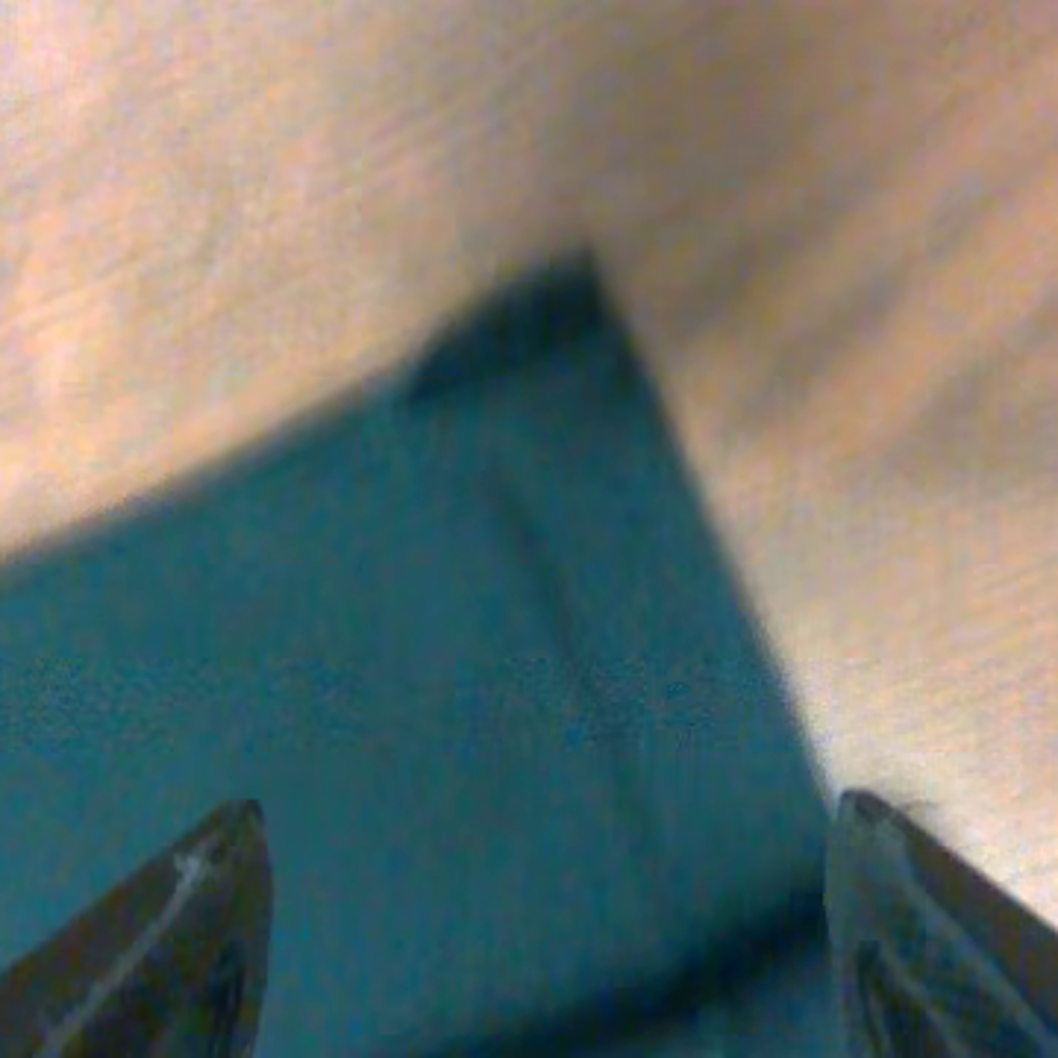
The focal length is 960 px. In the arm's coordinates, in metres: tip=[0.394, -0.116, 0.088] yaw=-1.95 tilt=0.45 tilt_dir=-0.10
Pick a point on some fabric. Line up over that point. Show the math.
Fabric: at (409, 642)
Spot straight below the gripper: (605, 700)
Error right in the image ≈ -0.041 m
Error up in the image ≈ 0.011 m
Image right, in the arm's axes = (cos(yaw), sin(yaw)) = (cos(-1.95), sin(-1.95)) = (-0.370, -0.929)
Image up, in the arm's axes = (-sin(yaw), cos(yaw)) = (0.929, -0.370)
Move = error right × image right + error up × image up = -0.041 × (-0.370, -0.929) + 0.011 × (0.929, -0.370) = (0.025, 0.034) m
Goal = tip + move = (0.394, -0.116) + (0.025, 0.034) = (0.419, -0.082) m
Length of the move = √(0.025² + 0.034²) = 0.042 m
Lined up to begin with (within 0.02 m)? 0.042 ≥ 0.02, so no
